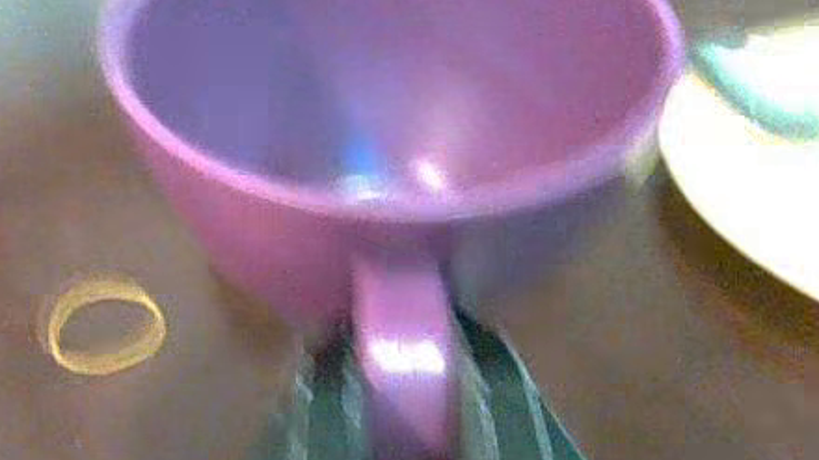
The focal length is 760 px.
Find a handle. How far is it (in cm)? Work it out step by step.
Location: (404, 328)
Edge pixels: (360, 364), (455, 364)
Size in the image = 455 − 360 = 95 px
Real size ≈ 1.1 cm
Distance from the camera = focal length × real size ÷ size in the image = 760 × 1.1 ÷ 95 = 8.8 cm
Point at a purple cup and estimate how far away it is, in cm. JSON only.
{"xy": [384, 103], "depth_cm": 18.7}
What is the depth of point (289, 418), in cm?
8.3
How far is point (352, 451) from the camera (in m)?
0.078
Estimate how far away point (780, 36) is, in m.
0.339
